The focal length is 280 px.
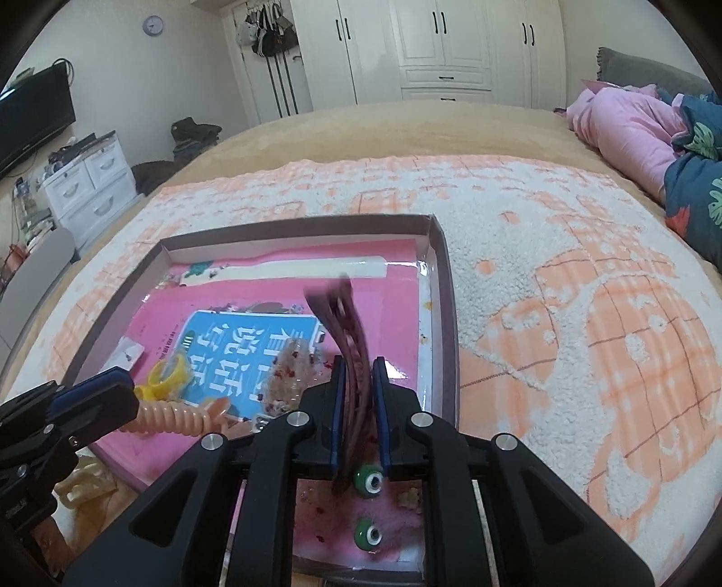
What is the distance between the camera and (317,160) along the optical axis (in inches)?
18.50

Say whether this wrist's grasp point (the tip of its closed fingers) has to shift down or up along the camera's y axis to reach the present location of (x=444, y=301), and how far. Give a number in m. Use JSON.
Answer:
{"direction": "up", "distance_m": 0.034}

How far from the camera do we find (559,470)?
9.1 centimetres

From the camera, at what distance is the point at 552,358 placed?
137 mm

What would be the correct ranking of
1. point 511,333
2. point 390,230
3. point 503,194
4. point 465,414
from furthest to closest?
1. point 503,194
2. point 390,230
3. point 511,333
4. point 465,414

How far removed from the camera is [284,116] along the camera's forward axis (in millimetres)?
2565

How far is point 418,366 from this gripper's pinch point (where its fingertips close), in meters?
0.04

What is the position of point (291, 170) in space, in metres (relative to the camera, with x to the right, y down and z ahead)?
(-0.111, -0.211, 0.418)

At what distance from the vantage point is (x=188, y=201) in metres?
0.45

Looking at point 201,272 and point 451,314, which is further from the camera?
point 201,272

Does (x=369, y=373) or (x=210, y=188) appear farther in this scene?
(x=210, y=188)

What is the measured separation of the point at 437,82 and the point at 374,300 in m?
2.45

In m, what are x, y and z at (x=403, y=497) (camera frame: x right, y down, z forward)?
(0.017, 0.075, 0.083)

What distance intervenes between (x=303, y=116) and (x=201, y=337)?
1.35 metres

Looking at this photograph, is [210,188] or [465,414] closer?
[465,414]

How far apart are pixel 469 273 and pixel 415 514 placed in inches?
6.57

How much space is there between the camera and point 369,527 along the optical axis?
0.08 m

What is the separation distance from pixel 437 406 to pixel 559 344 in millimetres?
93

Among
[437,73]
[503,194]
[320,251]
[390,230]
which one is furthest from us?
[437,73]

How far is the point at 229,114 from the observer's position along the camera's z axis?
227.6 centimetres

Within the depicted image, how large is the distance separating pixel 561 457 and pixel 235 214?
0.42 meters

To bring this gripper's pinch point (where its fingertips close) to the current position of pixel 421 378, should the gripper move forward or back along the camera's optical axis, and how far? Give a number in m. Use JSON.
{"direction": "forward", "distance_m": 0.022}

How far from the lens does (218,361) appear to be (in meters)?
0.17

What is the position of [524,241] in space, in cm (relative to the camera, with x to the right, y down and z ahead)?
(14.9, -5.0, 21.2)

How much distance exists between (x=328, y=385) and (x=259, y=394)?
81mm

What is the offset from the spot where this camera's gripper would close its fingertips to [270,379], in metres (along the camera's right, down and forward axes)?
(-0.048, 0.007, 0.008)

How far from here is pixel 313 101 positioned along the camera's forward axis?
1997mm
